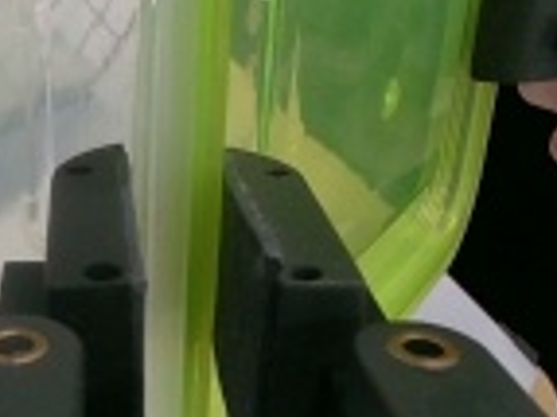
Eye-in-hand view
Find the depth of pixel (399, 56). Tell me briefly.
Judging by eye, pixel (399, 56) is 0.213 m from the camera.
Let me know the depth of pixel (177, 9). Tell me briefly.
Along the camera's viewing axis, pixel (177, 9) is 0.099 m out.
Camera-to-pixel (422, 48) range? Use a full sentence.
Seen from the camera, pixel (422, 48) lies at a depth of 0.218 m.
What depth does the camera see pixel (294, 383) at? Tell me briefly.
The z-distance from the camera to pixel (294, 383) is 0.085 m.
